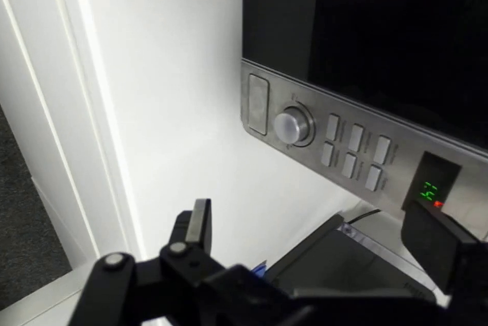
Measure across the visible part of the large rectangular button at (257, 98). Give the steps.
Actual span ≈ 5.4 cm
Opposite edges: (257, 132), (258, 76)
Span in the image = √((258 - 257)² + (132 - 76)²) = 56 px
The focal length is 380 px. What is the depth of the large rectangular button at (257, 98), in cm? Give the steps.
Depth = focal length × actual span / span in the image = 380 × 5.4 / 56 = 36.6 cm
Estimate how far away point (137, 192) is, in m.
0.335
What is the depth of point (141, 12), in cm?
26.1
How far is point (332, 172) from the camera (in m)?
0.307
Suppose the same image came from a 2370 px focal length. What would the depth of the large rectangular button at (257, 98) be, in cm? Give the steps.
Depth = focal length × actual span / span in the image = 2370 × 5.4 / 56 = 228.5 cm
